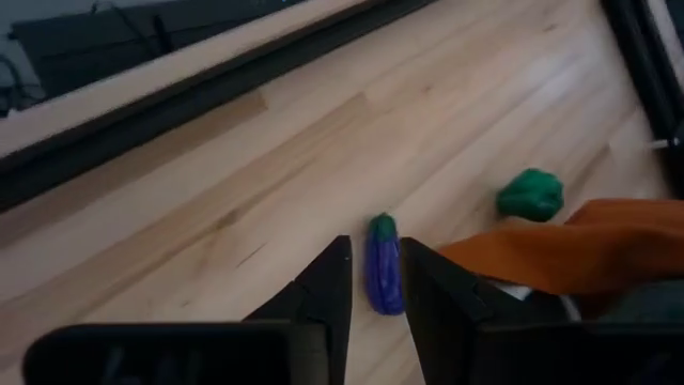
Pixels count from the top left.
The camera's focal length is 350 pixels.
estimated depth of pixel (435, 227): 29 cm
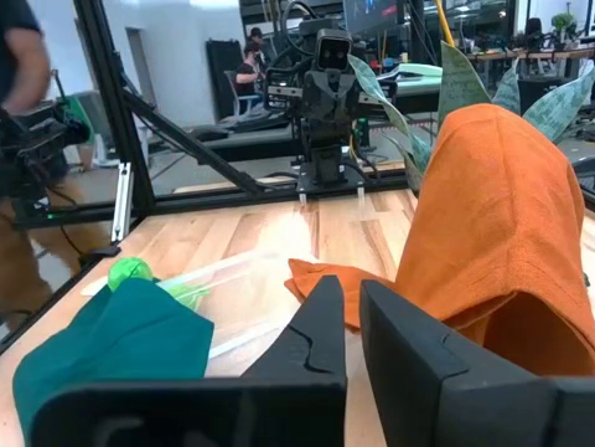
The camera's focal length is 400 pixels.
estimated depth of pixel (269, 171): 101 cm
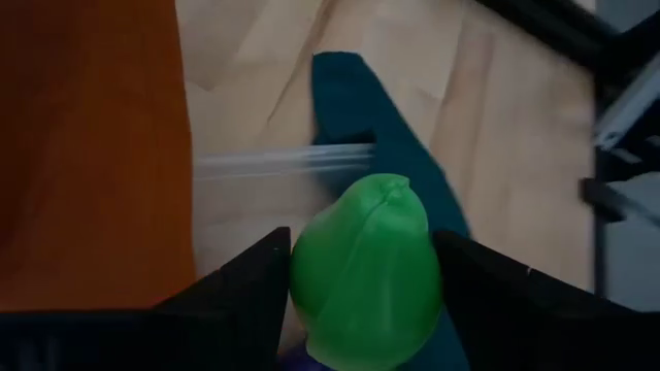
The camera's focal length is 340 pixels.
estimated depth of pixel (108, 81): 14 cm
